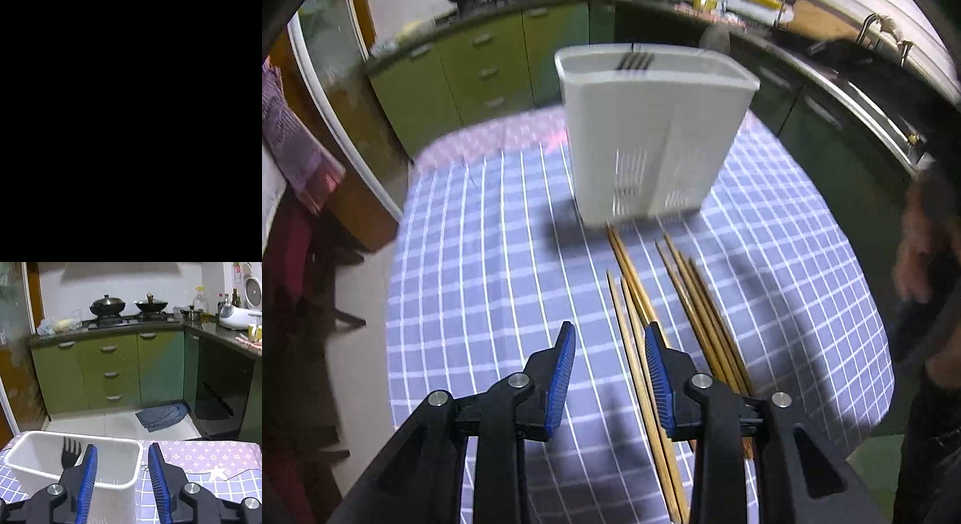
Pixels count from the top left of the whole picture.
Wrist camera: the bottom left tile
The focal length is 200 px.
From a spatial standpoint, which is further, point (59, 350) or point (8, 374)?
point (59, 350)

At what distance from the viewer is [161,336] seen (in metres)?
1.609

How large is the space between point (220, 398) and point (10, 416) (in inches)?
51.84

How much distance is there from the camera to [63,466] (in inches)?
9.38

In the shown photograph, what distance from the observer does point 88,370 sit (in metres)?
1.664

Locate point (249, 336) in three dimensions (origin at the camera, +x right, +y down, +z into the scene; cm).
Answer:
(62.4, -30.2, 91.5)

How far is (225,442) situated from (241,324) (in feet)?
3.653

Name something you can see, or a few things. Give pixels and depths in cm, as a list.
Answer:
- holder [118, 501]: 16.3 cm
- black fork [71, 452]: 22.7 cm

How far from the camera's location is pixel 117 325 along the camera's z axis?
5.248 feet

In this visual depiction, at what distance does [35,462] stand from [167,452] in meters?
0.268

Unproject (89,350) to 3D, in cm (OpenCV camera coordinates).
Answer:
(-32.7, -34.2, 158.9)

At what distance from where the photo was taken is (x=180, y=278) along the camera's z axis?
6.242 feet

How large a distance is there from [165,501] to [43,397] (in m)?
1.844

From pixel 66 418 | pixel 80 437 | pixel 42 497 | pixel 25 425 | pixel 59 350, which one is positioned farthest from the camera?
pixel 66 418

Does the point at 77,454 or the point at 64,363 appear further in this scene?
the point at 64,363

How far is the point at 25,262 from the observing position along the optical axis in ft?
4.479

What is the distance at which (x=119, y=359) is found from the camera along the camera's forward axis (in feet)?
5.425

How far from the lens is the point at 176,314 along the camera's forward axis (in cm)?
195.6
